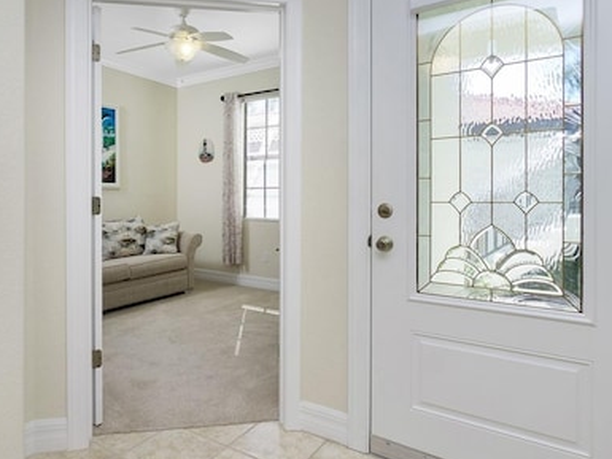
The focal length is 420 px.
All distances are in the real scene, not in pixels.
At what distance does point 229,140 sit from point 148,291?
2.18m

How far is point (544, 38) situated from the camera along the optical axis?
5.30ft

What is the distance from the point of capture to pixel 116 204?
5125mm

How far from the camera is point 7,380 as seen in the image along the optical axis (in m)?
1.36

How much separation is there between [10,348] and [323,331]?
1.31 m

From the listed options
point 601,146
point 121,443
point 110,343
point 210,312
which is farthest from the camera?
point 210,312

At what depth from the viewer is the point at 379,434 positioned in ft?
6.46

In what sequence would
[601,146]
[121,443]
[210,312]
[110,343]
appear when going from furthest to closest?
[210,312] > [110,343] > [121,443] > [601,146]

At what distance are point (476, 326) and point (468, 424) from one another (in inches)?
15.3

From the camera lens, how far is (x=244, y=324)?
3826 mm

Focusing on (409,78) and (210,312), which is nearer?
(409,78)

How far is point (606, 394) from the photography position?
162cm

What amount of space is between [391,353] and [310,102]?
1168 millimetres

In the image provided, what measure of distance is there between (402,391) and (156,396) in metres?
1.36

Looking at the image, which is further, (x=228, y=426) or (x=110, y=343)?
(x=110, y=343)

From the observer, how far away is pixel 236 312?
423 cm

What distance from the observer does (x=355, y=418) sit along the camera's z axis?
1993 millimetres

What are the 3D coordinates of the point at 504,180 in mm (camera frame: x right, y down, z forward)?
(713, -191, 1712)

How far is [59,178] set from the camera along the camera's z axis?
170 centimetres

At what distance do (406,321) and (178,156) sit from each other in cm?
480

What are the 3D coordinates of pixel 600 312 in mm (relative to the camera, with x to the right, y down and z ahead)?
(939, 262, 1607)

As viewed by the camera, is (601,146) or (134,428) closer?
(601,146)

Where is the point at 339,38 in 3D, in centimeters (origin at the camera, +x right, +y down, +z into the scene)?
(14, -86, 191)
